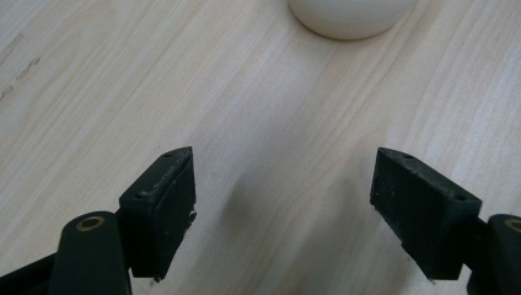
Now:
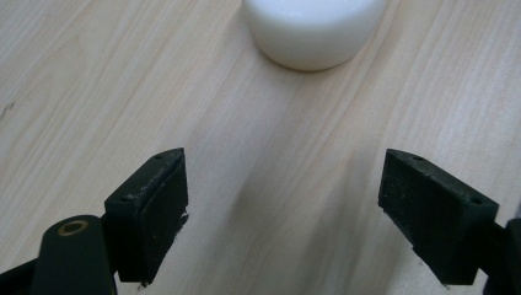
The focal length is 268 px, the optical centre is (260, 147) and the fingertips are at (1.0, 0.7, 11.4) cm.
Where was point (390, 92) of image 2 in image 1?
[427, 66]
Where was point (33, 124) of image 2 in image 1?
[57, 81]
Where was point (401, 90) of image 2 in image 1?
[438, 64]
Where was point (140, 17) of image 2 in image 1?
out of view
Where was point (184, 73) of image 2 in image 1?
[216, 37]
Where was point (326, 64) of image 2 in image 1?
[364, 31]
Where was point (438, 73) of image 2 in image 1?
[478, 48]
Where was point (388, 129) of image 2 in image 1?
[423, 106]
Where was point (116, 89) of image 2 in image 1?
[143, 50]
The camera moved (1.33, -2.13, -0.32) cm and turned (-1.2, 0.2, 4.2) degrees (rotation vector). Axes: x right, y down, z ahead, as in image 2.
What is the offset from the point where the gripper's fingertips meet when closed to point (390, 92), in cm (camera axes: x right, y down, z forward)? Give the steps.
In image 1: (427, 66)
Lens distortion: small
Corrected for the turn = (427, 66) rotated by (1.2, -0.2, -4.2) degrees = (420, 48)
Disparity in y = 48 - 92 = -44 px
Pixels from centre = 48 - 147 = -99 px
Depth = (focal length * move down - pixels from centre * move ahead) / disparity = (268 * (-2.13) - (-99) * (-0.32)) / (-44) = (-570.84 - 31.68) / (-44) = -602.52 / (-44) = 13.7 cm
Right of the camera = (x - centre x) * depth / focal length = (390 - 260) * 13.7 / 268 = 6.6 cm
Down from the camera = (y - centre y) * depth / focal length = (92 - 147) * 13.7 / 268 = -2.8 cm
Offset = (right, down, depth) - fingertips = (6.6, -2.8, 13.7) - (1.0, 0.7, 11.4) = (5.6, -3.5, 2.3) cm
Between the fingers? no
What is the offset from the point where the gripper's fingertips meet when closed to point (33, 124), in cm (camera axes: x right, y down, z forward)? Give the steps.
In image 1: (57, 81)
Lens distortion: small
Corrected for the turn = (57, 81) rotated by (1.2, -0.2, -4.2) degrees = (50, 90)
Disparity in y = 90 - 124 = -34 px
Pixels from centre = 90 - 147 = -57 px
Depth = (focal length * move down - pixels from centre * move ahead) / disparity = (268 * (-2.13) - (-57) * (-0.32)) / (-34) = (-570.84 - 18.24) / (-34) = -589.08 / (-34) = 17.3 cm
Right of the camera = (x - centre x) * depth / focal length = (33 - 260) * 17.3 / 268 = -14.7 cm
Down from the camera = (y - centre y) * depth / focal length = (124 - 147) * 17.3 / 268 = -1.5 cm
Offset = (right, down, depth) - fingertips = (-14.7, -1.5, 17.3) - (1.0, 0.7, 11.4) = (-15.7, -2.2, 5.9) cm
Between the fingers? no
